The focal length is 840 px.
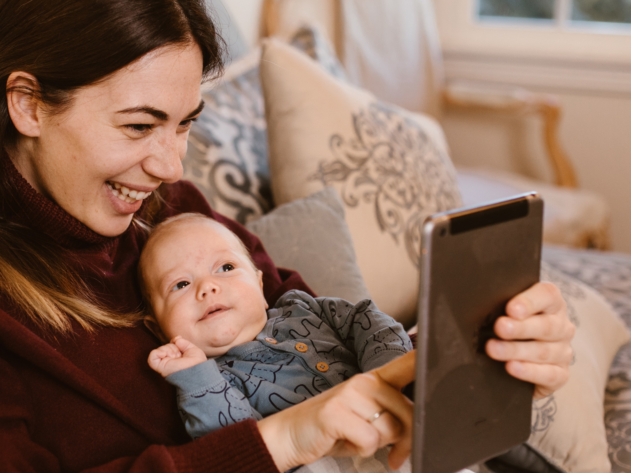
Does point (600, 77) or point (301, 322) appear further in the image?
point (600, 77)

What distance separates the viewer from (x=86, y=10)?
0.86 metres

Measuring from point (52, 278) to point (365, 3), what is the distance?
1.87 meters

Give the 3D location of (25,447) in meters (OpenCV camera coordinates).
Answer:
(-0.27, 0.20, 0.76)

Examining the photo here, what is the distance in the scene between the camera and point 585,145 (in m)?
3.05

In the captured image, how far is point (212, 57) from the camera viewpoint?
3.41 feet

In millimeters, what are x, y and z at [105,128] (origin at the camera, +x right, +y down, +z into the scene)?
(-231, -119, 903)

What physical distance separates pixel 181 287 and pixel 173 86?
257 mm

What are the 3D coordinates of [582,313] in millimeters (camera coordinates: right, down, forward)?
(464, 135, 1536)

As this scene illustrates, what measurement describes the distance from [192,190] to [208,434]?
0.53 metres

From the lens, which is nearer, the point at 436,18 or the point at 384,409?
the point at 384,409

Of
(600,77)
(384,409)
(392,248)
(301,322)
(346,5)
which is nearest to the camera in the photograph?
(384,409)

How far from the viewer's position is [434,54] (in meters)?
2.83

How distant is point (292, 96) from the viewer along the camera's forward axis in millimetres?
1505

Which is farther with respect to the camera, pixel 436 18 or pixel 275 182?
pixel 436 18

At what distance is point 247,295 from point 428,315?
1.21ft

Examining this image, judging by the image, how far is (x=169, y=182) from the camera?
3.73 feet

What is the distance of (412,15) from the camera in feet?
8.93

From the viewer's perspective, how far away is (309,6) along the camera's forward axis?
8.22 feet

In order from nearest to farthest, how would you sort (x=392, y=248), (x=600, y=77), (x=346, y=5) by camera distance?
(x=392, y=248) < (x=346, y=5) < (x=600, y=77)

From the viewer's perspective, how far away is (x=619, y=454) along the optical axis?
1362 mm

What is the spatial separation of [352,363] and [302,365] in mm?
75

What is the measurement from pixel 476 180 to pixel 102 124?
184 centimetres
